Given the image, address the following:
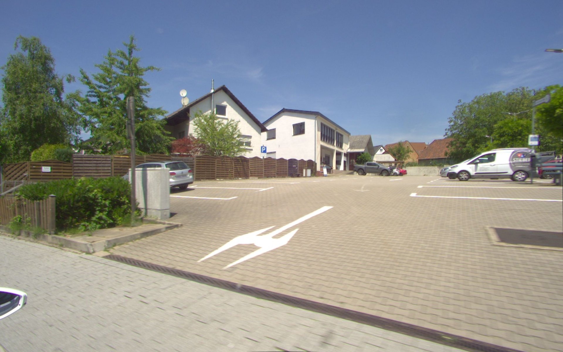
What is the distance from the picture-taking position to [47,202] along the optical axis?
6.66 meters

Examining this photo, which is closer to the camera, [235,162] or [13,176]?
[13,176]

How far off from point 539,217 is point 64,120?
86.4ft

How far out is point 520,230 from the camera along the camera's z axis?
17.7 ft

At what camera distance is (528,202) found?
7671 mm

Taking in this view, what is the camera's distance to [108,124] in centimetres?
2190

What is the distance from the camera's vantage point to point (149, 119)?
2503 cm

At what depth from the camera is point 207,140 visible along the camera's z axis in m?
21.2

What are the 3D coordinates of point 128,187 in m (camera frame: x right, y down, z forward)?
(-4.25, 0.15, 7.96)

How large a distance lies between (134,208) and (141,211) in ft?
2.75

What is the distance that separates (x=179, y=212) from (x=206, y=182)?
9.26 metres

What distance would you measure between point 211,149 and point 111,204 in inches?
616

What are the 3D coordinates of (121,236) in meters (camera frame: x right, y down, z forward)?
(-3.26, 1.09, 5.88)

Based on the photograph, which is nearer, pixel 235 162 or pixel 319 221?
pixel 319 221

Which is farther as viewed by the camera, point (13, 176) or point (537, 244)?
point (13, 176)

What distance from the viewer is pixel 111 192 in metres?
7.62

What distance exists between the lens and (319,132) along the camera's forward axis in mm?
34922

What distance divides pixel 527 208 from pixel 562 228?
1.81 meters

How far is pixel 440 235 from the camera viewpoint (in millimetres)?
5345

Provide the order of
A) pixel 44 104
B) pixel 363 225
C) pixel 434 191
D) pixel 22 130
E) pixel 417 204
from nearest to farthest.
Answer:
pixel 363 225, pixel 417 204, pixel 434 191, pixel 44 104, pixel 22 130

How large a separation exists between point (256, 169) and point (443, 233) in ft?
67.9

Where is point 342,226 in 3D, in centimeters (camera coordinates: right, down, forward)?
(133, 94, 629)

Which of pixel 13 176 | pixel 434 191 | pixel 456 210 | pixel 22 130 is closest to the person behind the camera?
pixel 456 210
